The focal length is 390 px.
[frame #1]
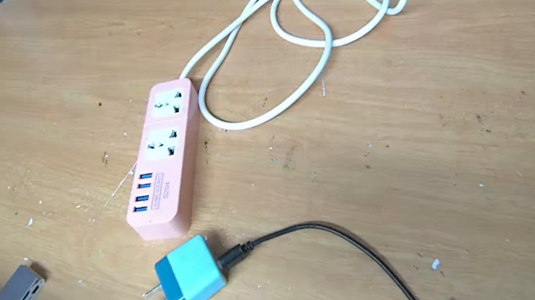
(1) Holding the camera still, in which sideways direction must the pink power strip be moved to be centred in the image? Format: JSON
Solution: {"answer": "right"}
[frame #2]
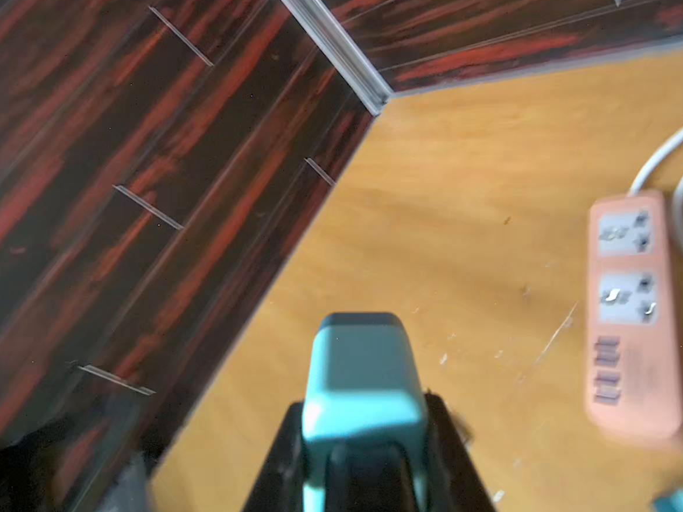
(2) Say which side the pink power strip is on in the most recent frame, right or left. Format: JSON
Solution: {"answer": "right"}
